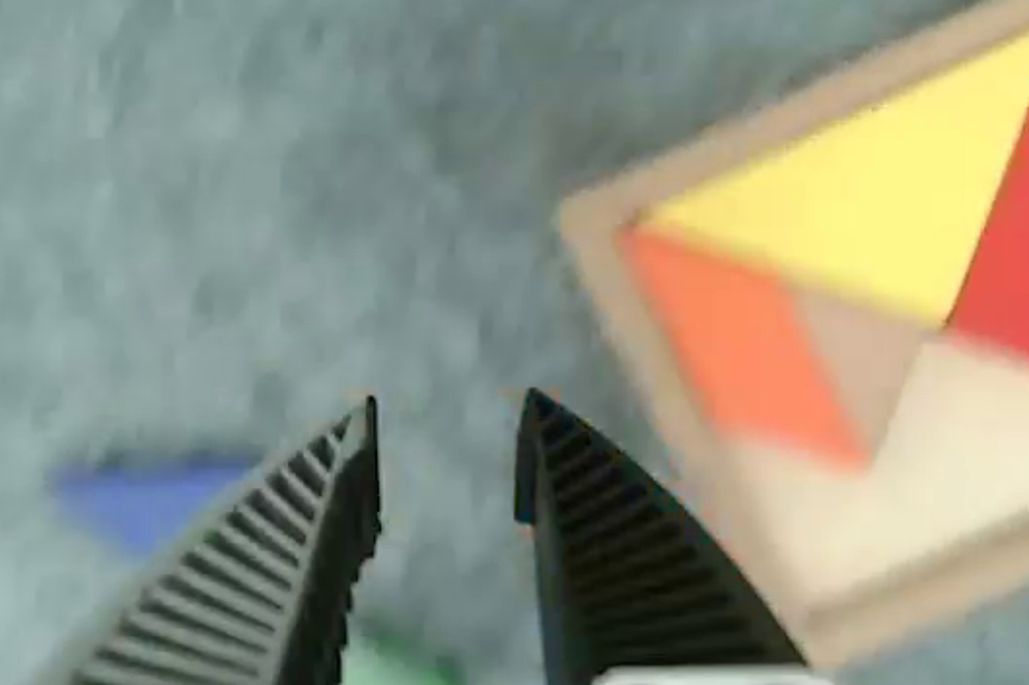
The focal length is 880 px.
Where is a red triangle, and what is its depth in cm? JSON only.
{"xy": [1022, 300], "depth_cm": 18.1}
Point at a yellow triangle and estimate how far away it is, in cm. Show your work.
Position in the image: (870, 209)
Edge pixels: (846, 118), (941, 321)
Apparent span = sqrt((941 - 846)**2 + (321 - 118)**2) = 224 px
Actual span ~ 4.6 cm
Distance = focal length * actual span / apparent span = 880 * 4.6 / 224 = 18.1 cm
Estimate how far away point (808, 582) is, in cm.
19.6
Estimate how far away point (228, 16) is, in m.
0.19
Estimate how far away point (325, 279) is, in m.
0.19
